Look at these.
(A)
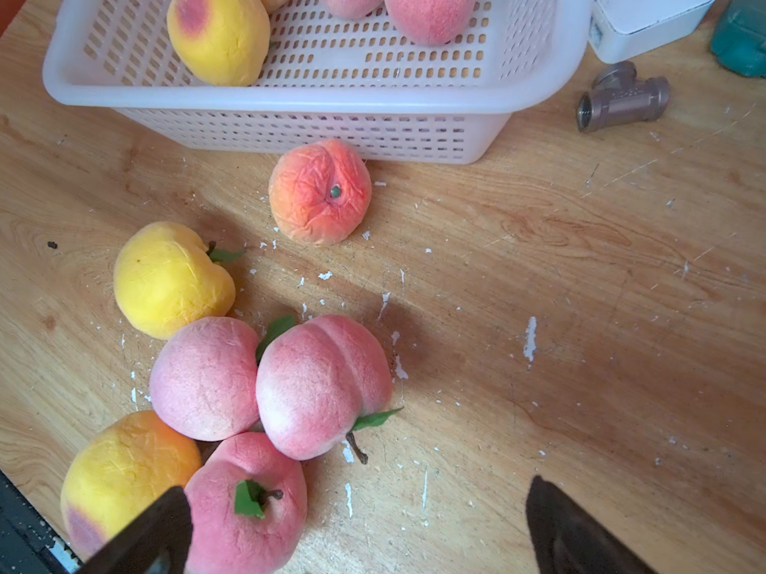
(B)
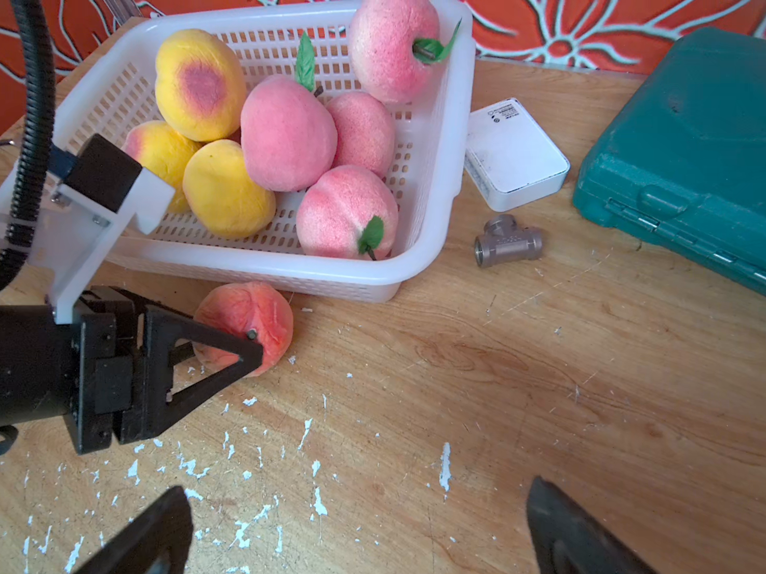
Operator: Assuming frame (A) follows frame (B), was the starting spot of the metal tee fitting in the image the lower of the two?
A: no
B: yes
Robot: B: yes
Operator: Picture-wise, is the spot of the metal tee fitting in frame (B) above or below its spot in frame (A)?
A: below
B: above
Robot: A: below
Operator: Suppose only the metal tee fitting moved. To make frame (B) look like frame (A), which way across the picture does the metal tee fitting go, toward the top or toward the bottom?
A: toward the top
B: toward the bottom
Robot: A: toward the top
